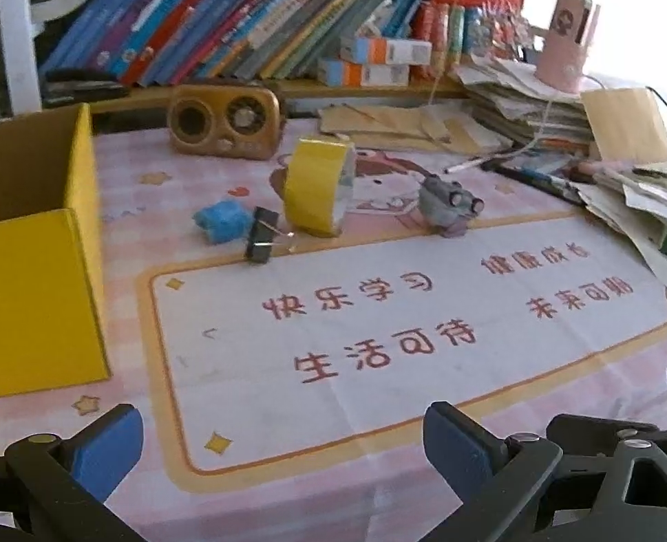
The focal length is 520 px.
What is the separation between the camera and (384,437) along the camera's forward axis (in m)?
0.276

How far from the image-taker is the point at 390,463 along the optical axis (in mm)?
261

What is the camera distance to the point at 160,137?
63.9cm

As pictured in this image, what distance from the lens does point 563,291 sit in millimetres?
414

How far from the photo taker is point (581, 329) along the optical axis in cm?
37.4

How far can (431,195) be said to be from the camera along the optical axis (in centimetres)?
45.1

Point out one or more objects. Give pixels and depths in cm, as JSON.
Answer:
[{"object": "pink cup", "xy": [569, 53], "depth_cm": 69.1}, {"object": "small grey toy", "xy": [449, 208], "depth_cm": 44.7}, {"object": "yellow tape roll", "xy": [318, 187], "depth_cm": 40.9}, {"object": "black binder clip", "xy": [263, 239], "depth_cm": 39.9}, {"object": "brown retro radio", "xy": [225, 122], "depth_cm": 56.3}]

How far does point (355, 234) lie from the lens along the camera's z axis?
45.9 cm

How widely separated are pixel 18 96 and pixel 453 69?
68.6 centimetres

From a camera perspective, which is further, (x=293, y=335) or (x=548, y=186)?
(x=548, y=186)

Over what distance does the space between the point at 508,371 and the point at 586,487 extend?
0.841ft

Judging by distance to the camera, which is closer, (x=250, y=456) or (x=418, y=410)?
(x=250, y=456)

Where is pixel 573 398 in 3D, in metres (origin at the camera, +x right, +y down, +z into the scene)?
(0.161, 0.083, 0.310)

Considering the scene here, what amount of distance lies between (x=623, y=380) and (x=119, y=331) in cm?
35.9

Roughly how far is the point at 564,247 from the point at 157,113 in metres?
0.579

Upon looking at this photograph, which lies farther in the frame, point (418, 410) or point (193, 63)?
point (193, 63)

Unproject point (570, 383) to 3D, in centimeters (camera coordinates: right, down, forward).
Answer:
(16.5, 7.5, 32.1)

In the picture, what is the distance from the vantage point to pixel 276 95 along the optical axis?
0.552m
